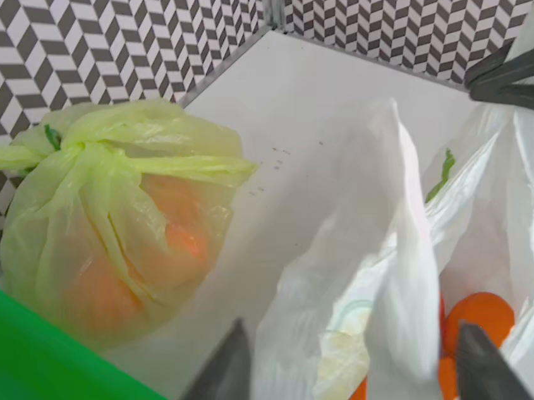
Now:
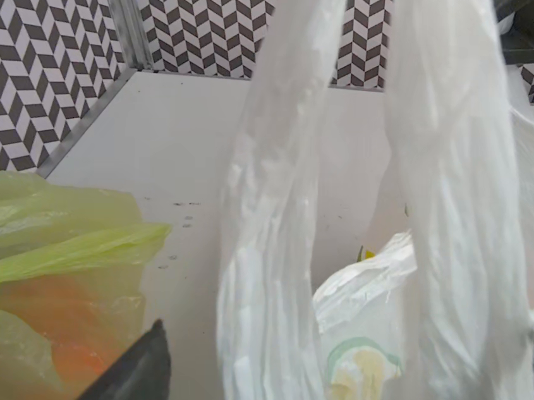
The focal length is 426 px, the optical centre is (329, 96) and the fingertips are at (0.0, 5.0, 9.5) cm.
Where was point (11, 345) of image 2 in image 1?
[144, 214]
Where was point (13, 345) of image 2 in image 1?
[145, 214]
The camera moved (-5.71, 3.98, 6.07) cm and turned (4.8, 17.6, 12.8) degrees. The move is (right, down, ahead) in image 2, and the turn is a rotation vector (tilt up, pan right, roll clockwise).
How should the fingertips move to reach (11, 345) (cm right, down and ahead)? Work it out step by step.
Same point in image 1: (144, 214)
Lens distortion: small
Without the rotation = (144, 214) rotated by (-4.8, -17.6, -12.8) degrees = (-5, 347)
Parallax in x = -5 − 11 = -16 px
Pixels from centre = -5 − 329 = -334 px
Depth = (focal length × move right − pixels from centre × move ahead) / parallax = (426 × (-5.71) − (-334) × 6.07) / (-16) = (-2432.46 − (-2027.38)) / (-16) = -405.08 / (-16) = 25.3 cm
Right of the camera ≈ -19.1 cm
Down from the camera ≈ 13.9 cm
Offset = (right, down, depth) − fingertips = (-19.1, 13.9, 25.3) − (0.0, 5.0, 9.5) = (-19.1, 8.9, 15.8) cm
Between the fingers? no
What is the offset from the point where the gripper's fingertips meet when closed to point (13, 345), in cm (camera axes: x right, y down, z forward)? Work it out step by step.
Same point in image 1: (145, 214)
Lens distortion: small
Without the rotation = (145, 214) rotated by (-4.8, -17.6, -12.8) degrees = (-4, 347)
Parallax in x = -4 − 13 = -17 px
Pixels from centre = -4 − 329 = -333 px
Depth = (focal length × move right − pixels from centre × move ahead) / parallax = (426 × (-5.71) − (-333) × 6.07) / (-17) = (-2432.46 − (-2021.31)) / (-17) = -411.15 / (-17) = 24.2 cm
Right of the camera ≈ -18.2 cm
Down from the camera ≈ 13.3 cm
Offset = (right, down, depth) − fingertips = (-18.2, 13.3, 24.2) − (0.0, 5.0, 9.5) = (-18.2, 8.3, 14.7) cm
Between the fingers? no
